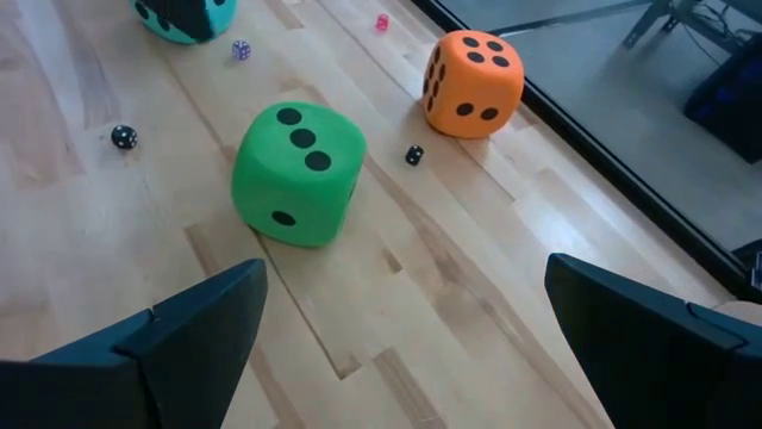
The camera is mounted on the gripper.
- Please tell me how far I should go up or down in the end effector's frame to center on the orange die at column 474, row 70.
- 5.2 cm up
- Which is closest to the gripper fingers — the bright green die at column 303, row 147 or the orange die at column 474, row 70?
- The bright green die
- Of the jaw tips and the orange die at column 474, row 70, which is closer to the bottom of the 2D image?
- The jaw tips
